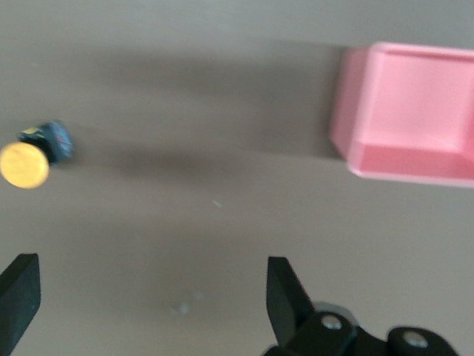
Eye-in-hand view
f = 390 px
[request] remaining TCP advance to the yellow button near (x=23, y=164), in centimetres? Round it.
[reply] 15 centimetres
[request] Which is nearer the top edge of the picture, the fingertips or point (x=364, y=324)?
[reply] the fingertips
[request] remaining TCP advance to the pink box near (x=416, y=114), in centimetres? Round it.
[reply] 22 centimetres
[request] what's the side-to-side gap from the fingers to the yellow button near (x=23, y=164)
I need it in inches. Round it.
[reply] left by 5 inches
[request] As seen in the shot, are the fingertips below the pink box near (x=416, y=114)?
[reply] yes
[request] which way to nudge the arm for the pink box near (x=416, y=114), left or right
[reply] right
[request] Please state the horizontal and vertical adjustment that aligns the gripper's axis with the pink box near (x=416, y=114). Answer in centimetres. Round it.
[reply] right by 24 centimetres; up by 5 centimetres
